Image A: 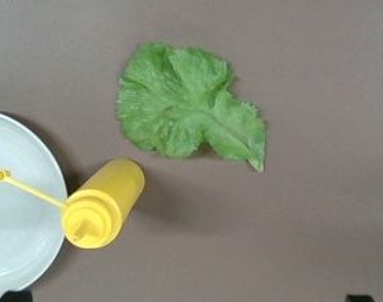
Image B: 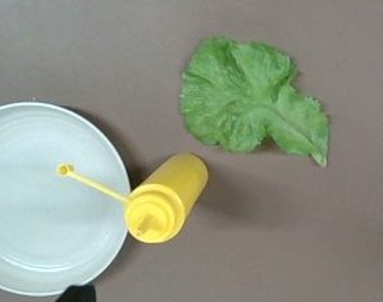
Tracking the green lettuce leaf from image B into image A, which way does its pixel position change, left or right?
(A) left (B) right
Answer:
(A)
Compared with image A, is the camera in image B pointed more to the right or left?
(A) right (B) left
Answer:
(B)
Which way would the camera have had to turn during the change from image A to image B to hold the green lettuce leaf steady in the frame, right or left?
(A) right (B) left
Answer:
(A)
